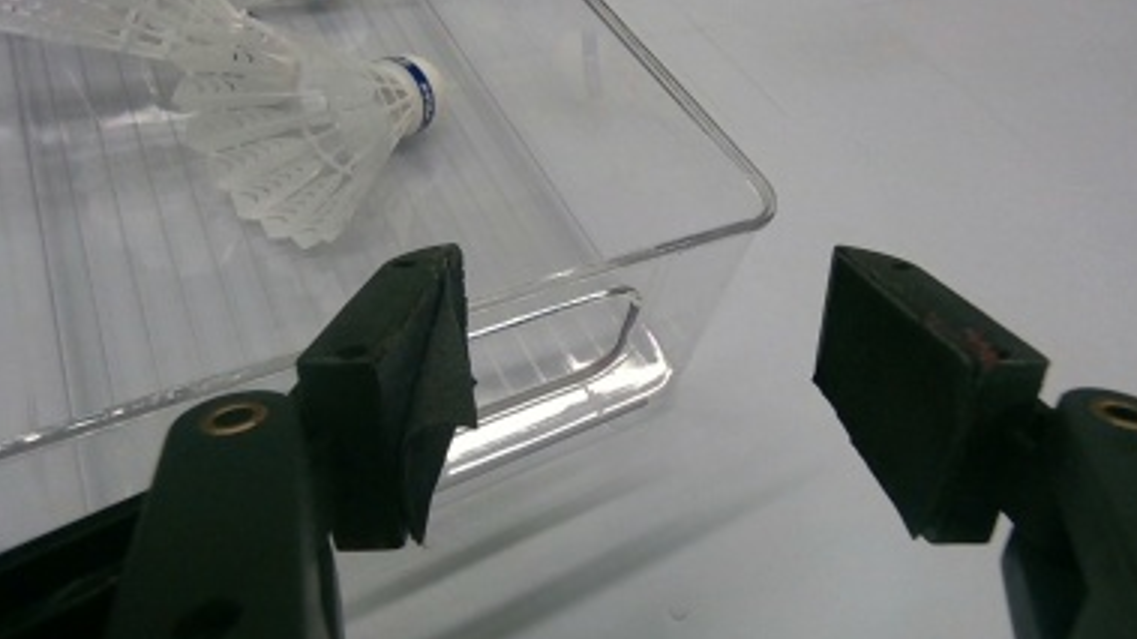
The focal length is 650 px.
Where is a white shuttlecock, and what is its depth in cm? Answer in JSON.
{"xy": [295, 142], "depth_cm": 21.3}
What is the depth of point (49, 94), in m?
0.222
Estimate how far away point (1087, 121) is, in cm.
35.4
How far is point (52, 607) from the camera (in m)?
0.061
